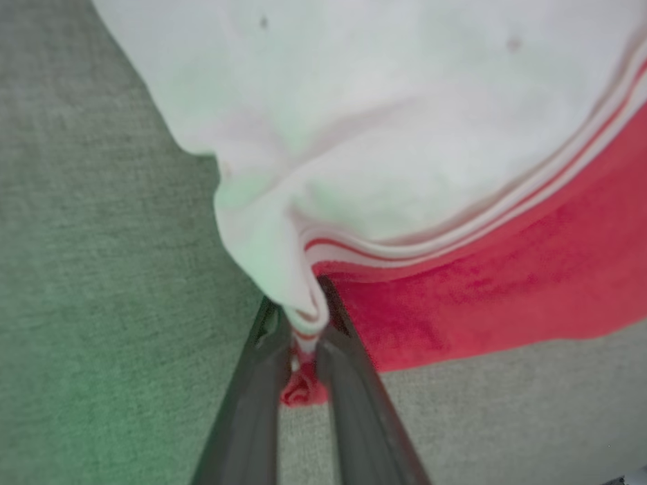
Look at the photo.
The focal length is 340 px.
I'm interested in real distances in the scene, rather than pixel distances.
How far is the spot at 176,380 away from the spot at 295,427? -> 3.9 centimeters
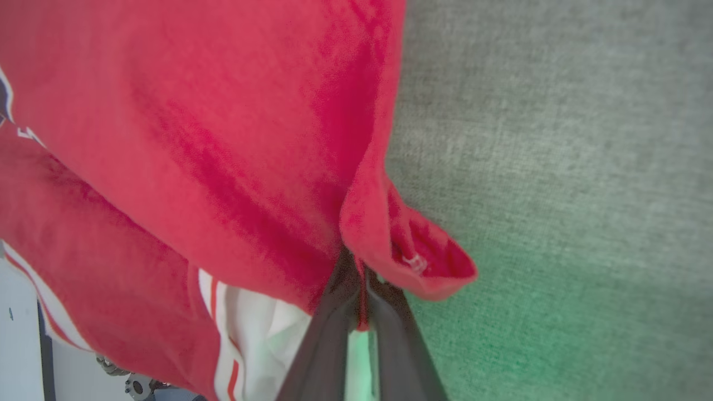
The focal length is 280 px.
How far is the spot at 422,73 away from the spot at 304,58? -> 3.3 centimeters
